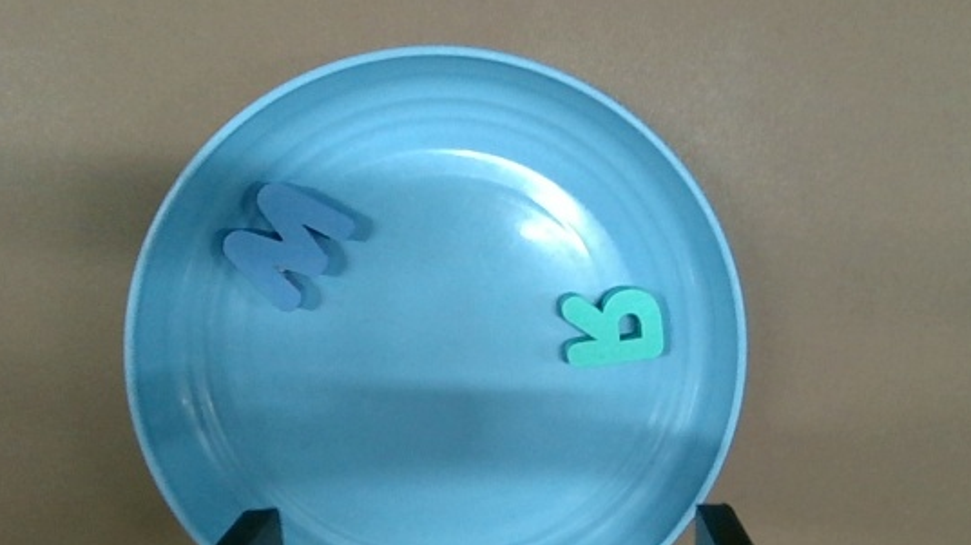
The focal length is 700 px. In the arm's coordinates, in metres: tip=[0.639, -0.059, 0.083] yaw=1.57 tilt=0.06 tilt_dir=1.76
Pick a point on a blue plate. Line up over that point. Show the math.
Blue plate: pixel (473, 379)
Going straight down, the gripper lands at: (488, 405)
Gap right in the picture ≈ -0.005 m
Gap up in the picture ≈ 0.009 m
Picture right, in the arm's axes = (cos(yaw), sin(yaw)) = (cos(1.57), sin(1.57)) = (0.001, 1.000)
Picture up, in the arm's axes = (-sin(yaw), cos(yaw)) = (-1.000, 0.001)
Move = gap right * picture right + gap up * picture up = -0.005 * (0.001, 1.000) + 0.009 * (-1.000, 0.001) = (-0.009, -0.005) m
New position = tip + move = (0.639, -0.059) + (-0.009, -0.005) = (0.630, -0.064) m
Distance to move = sqrt((-0.009)^2 + (-0.005)^2) = 0.010 m
Lined up before moving (within 0.02 m)? 0.010 < 0.02, so yes
